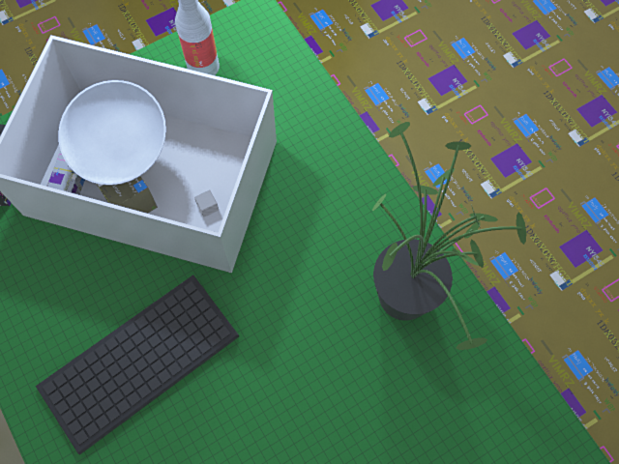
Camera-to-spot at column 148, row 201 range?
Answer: 1.22 m
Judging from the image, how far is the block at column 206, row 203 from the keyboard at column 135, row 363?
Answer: 0.29 m
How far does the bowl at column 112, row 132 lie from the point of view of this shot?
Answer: 1.20 m
